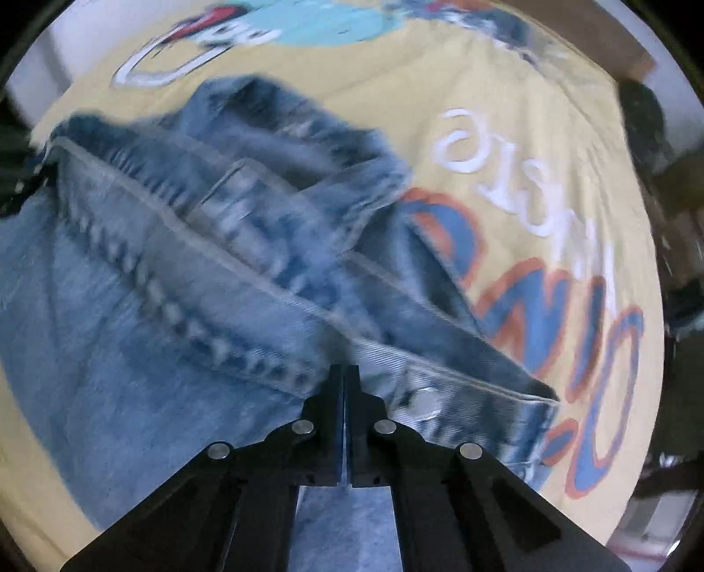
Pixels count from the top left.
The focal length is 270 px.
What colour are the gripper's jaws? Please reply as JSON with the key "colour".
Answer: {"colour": "black"}
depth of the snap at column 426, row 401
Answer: 12.3 centimeters
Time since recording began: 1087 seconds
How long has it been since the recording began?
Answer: It has been 1087 seconds since the recording began.
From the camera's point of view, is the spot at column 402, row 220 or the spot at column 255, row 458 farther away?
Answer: The spot at column 402, row 220
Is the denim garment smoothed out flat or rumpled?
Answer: Rumpled and partly folded over
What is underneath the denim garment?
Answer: A pale yellow cloth printed with lettering and cartoon pictures is under the denim garment.
